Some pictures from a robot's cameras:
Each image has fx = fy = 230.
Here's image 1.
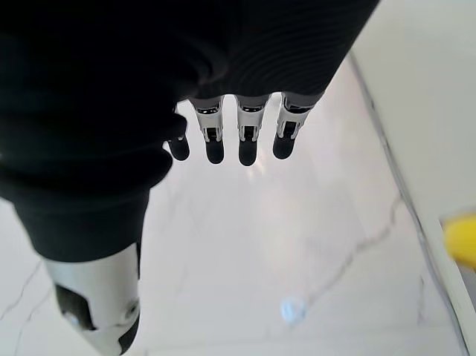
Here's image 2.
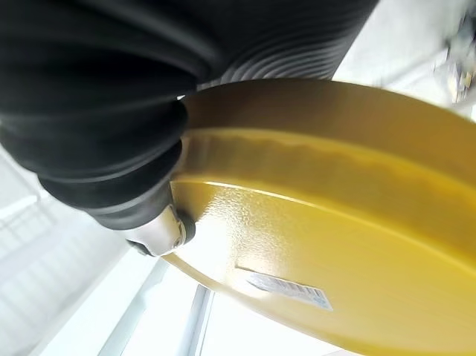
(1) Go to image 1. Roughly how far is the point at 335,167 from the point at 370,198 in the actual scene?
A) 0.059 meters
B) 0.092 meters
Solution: B) 0.092 meters
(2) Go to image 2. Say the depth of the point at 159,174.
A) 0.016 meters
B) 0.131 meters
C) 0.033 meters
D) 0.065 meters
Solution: D) 0.065 meters
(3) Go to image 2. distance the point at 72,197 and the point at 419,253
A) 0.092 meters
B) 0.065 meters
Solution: A) 0.092 meters
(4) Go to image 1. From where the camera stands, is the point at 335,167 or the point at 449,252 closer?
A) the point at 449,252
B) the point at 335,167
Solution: A) the point at 449,252
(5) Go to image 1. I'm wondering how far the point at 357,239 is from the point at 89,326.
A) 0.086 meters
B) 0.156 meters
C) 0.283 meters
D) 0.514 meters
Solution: D) 0.514 meters
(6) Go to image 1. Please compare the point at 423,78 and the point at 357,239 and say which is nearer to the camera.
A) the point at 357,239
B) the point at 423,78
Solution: B) the point at 423,78
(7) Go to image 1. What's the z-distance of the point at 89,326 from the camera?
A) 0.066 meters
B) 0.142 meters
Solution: A) 0.066 meters
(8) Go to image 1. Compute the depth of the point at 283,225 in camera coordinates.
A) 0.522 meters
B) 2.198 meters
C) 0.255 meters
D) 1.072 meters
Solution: A) 0.522 meters
